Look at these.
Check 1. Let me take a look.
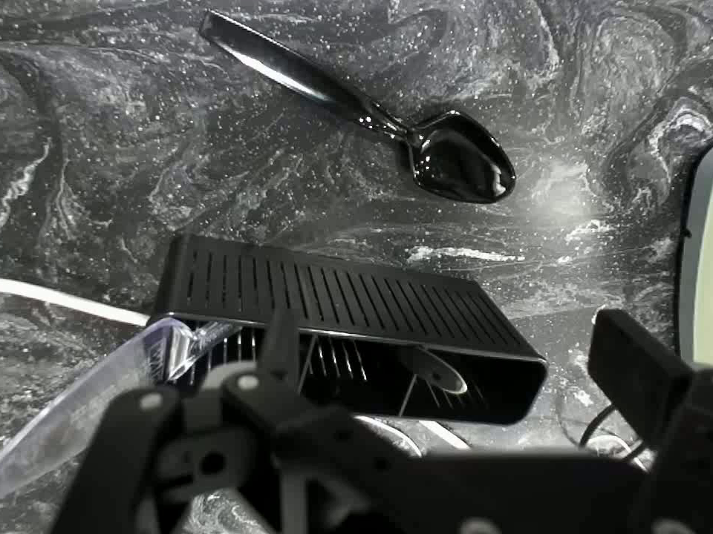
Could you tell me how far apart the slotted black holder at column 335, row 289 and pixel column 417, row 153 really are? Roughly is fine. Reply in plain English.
Just about 4 inches.
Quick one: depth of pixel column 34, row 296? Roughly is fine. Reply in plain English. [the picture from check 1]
15 inches or so.
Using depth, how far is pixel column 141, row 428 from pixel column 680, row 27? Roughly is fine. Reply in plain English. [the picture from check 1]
They're about 17 inches apart.
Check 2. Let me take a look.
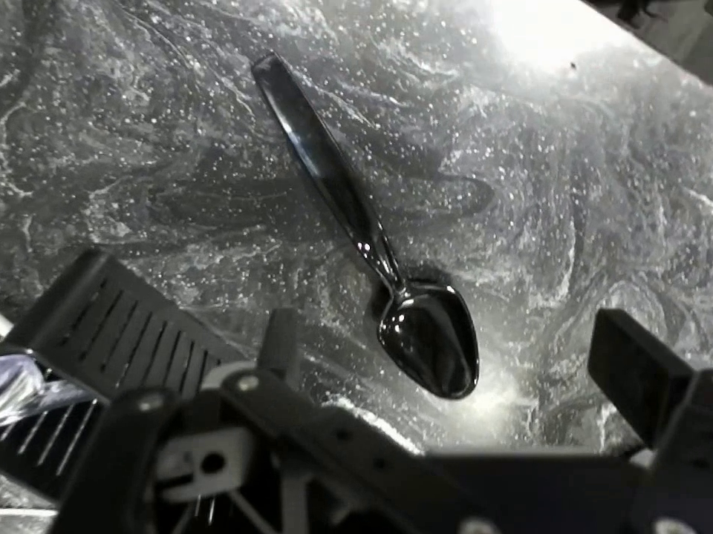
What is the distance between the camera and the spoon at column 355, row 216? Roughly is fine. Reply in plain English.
Maybe 12 inches.
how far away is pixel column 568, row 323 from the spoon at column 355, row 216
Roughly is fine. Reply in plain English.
roughly 7 inches
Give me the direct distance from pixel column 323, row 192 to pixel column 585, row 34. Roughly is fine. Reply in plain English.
They're about 6 inches apart.
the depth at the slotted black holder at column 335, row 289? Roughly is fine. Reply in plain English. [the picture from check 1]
14 inches, roughly.
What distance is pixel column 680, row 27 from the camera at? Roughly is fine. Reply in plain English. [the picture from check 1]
Somewhere near 15 inches.
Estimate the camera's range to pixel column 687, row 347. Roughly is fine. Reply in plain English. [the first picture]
It's about 20 inches away.
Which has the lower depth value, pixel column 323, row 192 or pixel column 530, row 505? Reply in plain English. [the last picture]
Pretty sure it's pixel column 530, row 505.
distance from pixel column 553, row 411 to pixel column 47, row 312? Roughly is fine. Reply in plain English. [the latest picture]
Best guess: 13 inches.
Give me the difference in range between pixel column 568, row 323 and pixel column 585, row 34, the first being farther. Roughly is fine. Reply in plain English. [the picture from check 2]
I'd say 3 inches.
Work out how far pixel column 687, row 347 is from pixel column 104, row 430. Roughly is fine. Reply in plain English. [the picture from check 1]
21 inches or so.
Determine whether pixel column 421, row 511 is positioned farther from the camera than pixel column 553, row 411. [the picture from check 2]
No
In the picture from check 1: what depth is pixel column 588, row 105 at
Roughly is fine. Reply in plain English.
About 16 inches from the camera.
